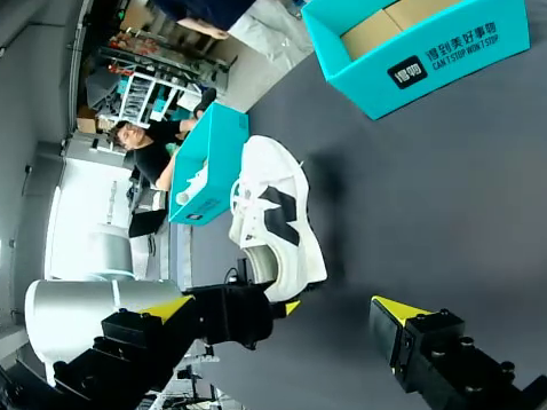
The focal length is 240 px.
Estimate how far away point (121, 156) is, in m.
4.157
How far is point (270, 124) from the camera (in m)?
0.662
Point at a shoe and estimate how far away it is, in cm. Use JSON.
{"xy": [270, 226], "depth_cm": 35.7}
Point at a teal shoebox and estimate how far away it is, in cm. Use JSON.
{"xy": [212, 148], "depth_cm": 63.6}
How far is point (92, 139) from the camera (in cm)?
370.4
